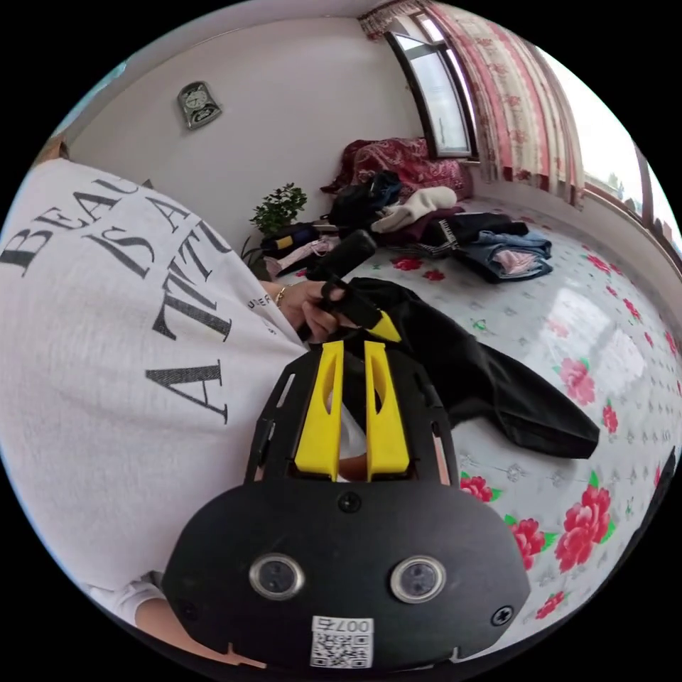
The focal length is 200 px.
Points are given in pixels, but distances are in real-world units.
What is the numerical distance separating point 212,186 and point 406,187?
1.600 meters

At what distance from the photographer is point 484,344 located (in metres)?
0.435

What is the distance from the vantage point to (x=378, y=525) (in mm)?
38

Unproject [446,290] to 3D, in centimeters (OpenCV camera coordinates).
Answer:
(37.8, -20.1, 63.5)

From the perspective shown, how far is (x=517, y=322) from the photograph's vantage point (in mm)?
456

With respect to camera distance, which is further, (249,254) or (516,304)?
(249,254)

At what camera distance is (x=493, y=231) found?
484mm

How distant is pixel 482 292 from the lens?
57.8cm

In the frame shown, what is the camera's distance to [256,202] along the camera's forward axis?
136.1 centimetres

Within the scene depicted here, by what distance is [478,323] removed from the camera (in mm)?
503

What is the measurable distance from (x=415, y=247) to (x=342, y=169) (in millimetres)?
1310

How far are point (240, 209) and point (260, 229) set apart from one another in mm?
439

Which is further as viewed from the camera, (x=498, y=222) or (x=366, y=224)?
(x=366, y=224)

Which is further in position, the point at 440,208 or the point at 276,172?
the point at 276,172

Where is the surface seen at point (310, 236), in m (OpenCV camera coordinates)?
(-0.159, -0.609, 0.994)

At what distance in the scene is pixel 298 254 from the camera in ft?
3.317

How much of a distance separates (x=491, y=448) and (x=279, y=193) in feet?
5.735
